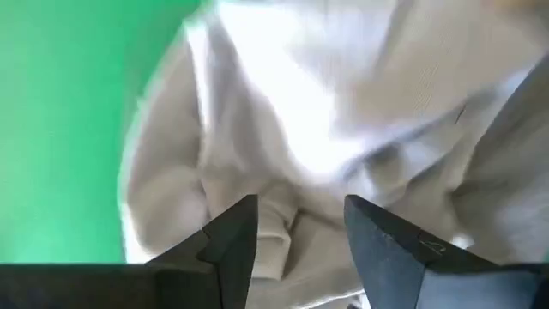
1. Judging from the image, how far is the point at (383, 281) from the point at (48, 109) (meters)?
Somewhere around 0.291 m.
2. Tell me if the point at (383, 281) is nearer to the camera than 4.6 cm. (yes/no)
No
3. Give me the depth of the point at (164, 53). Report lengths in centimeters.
Around 22.9 cm.
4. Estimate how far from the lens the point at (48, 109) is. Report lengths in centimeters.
24.0 cm, roughly.
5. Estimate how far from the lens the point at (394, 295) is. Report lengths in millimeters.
That's 71 mm.
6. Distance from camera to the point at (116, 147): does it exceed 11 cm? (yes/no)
Yes
